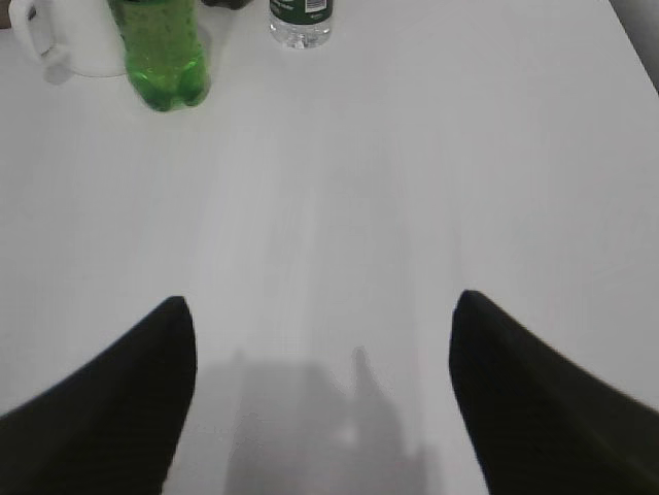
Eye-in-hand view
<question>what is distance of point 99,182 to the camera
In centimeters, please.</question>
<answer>About 36.4 centimeters.</answer>
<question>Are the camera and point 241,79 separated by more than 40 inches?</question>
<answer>No.</answer>
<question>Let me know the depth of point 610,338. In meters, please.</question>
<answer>0.324 meters, roughly.</answer>
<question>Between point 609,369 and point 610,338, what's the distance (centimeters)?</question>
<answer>It's about 2.1 centimeters.</answer>
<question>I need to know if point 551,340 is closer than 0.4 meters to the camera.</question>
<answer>Yes.</answer>
